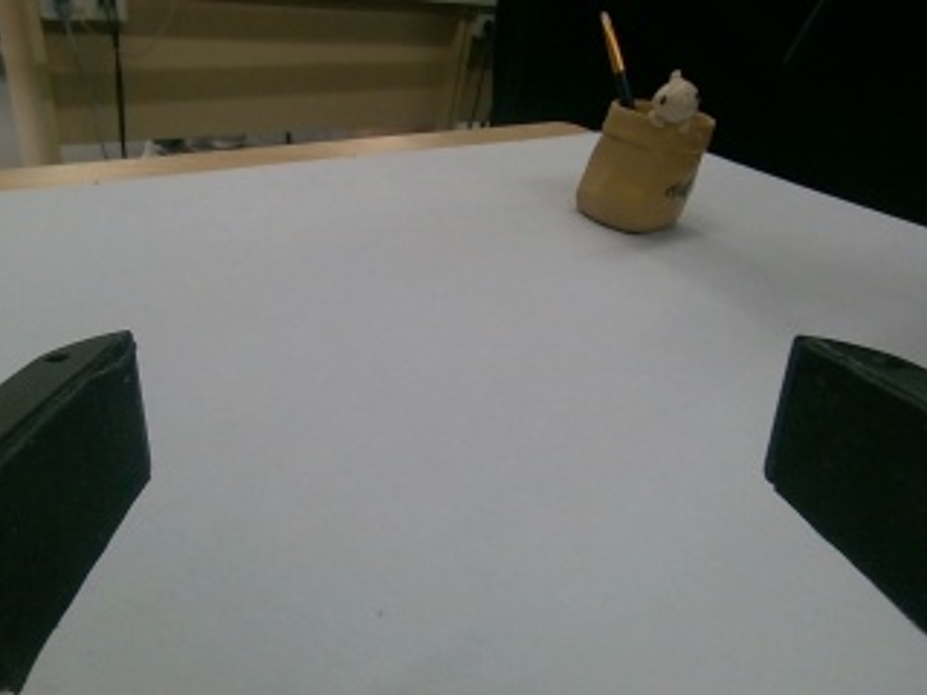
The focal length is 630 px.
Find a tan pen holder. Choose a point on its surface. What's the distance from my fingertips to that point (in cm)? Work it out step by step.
Where the fingertips would meet: pixel (446, 358), depth ≈ 11.2 cm
Tan pen holder: pixel (635, 183), depth ≈ 43.0 cm
Forward = object depth - fingertip depth = 43.0 - 11.2 = 31.8 cm
Right of the fingertips ≈ 15.8 cm
Down from the fingertips ≈ -11.4 cm
Distance = √(forward² + right² + down²) = √(31.8² + 15.8² + (-11.4)²) = 37.3 cm
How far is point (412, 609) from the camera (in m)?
0.18
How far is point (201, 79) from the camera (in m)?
1.55
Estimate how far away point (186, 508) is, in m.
0.20
